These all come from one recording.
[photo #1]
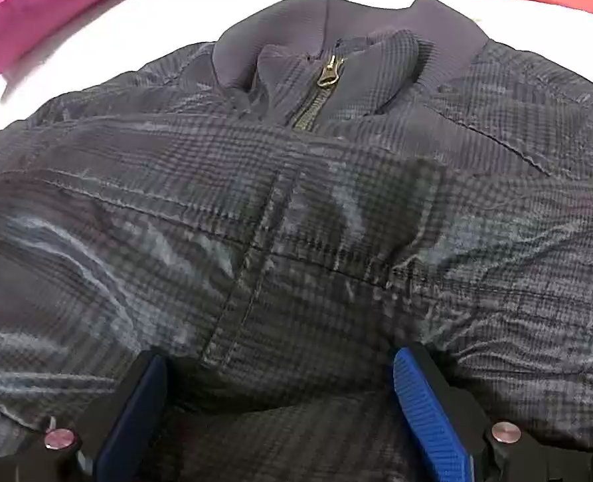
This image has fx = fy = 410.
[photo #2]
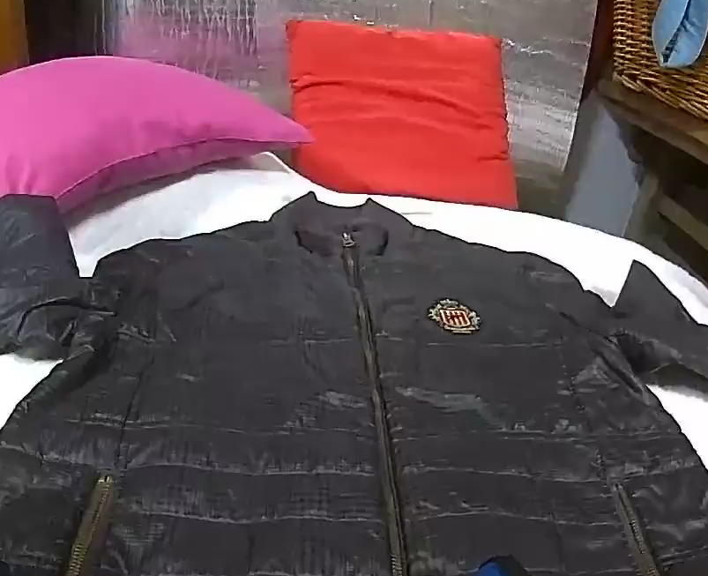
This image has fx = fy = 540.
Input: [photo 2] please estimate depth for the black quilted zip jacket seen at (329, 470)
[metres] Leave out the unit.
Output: 0.305
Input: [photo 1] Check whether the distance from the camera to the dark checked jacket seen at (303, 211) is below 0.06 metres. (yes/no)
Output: No.
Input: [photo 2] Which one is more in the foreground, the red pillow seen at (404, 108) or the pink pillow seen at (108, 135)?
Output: pink pillow
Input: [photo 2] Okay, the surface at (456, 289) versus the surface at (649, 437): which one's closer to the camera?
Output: surface at (649, 437)
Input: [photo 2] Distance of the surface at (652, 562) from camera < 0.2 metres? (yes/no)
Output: No.
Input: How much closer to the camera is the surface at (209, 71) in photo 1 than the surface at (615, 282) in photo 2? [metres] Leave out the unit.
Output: 0.429
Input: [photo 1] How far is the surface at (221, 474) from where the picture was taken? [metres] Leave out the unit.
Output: 0.086
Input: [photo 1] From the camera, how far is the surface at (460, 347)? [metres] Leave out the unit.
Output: 0.103
